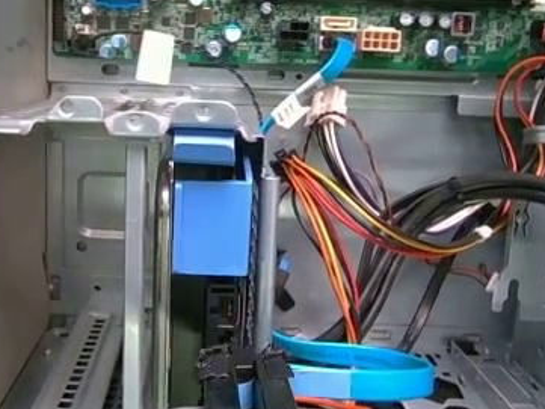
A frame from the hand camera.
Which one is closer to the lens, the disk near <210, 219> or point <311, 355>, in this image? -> the disk near <210, 219>
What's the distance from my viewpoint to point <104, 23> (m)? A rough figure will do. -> 0.28 meters
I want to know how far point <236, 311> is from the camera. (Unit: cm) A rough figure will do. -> 18 centimeters
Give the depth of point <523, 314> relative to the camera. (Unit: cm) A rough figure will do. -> 29 centimeters
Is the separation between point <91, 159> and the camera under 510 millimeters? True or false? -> true
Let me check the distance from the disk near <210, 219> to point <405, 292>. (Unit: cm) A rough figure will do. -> 20 centimeters
